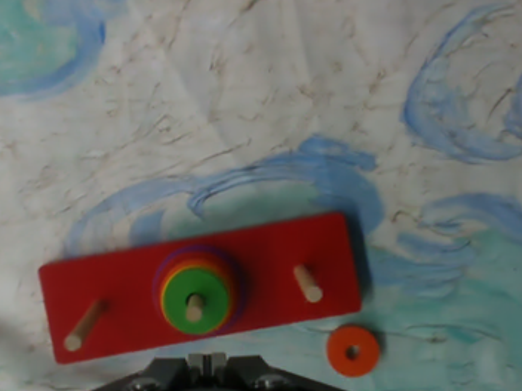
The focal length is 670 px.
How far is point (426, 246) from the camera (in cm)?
38.9
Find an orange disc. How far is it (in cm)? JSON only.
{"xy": [352, 344], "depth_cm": 38.7}
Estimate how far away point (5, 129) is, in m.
0.392
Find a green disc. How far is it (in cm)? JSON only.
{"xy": [196, 282], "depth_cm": 34.9}
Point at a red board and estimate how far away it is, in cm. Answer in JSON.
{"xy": [111, 277], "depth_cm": 38.3}
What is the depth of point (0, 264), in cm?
39.4
